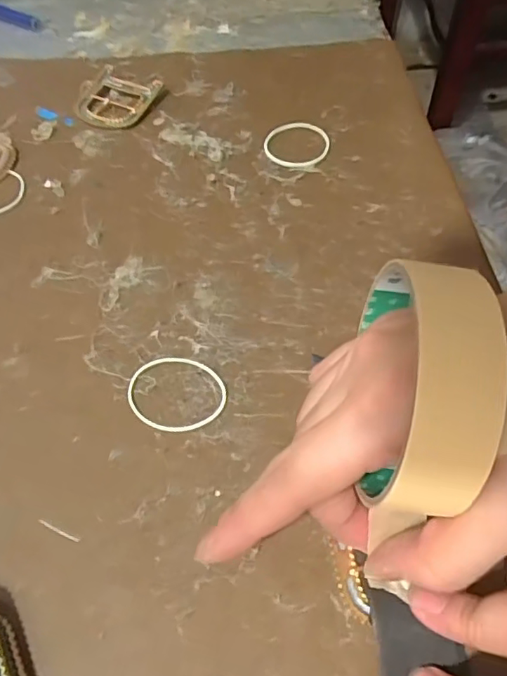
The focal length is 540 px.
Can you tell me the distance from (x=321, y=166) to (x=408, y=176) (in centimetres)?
5.2

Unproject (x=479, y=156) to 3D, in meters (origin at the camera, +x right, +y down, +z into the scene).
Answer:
(0.457, -0.366, 1.089)

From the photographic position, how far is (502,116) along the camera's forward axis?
141.6 cm

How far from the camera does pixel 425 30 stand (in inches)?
62.61

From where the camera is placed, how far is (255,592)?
0.20 m

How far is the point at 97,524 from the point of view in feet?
0.72

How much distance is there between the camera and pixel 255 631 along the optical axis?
19.8 cm

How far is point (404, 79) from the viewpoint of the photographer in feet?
1.21

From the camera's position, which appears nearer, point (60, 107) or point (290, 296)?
point (290, 296)

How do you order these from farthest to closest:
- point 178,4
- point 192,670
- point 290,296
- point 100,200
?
point 178,4 → point 100,200 → point 290,296 → point 192,670

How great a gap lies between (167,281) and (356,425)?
157 millimetres

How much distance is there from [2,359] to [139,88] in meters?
0.21

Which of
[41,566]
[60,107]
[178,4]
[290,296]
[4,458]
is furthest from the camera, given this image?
[178,4]

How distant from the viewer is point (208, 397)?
0.814 feet

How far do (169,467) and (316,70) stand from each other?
0.967 feet

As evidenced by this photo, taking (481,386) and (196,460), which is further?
(196,460)

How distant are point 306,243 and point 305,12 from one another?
238 mm

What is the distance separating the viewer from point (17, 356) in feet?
0.87

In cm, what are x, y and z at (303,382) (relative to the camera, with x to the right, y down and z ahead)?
(2.3, 2.1, 25.2)

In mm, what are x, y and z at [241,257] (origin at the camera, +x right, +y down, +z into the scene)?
(-7, -43, 293)

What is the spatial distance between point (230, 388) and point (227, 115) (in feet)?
0.66

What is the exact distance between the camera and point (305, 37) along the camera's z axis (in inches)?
15.90
